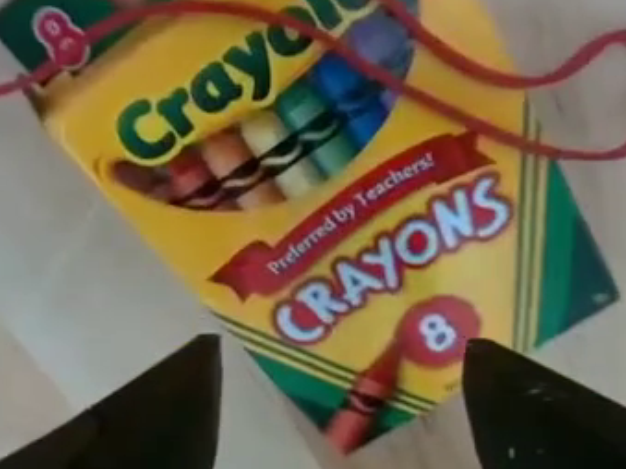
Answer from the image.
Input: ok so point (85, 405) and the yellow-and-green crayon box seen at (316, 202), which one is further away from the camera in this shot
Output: point (85, 405)
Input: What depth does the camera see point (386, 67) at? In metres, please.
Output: 0.102 metres
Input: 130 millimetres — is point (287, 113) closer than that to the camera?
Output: yes
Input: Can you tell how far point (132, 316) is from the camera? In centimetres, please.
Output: 12.6 centimetres
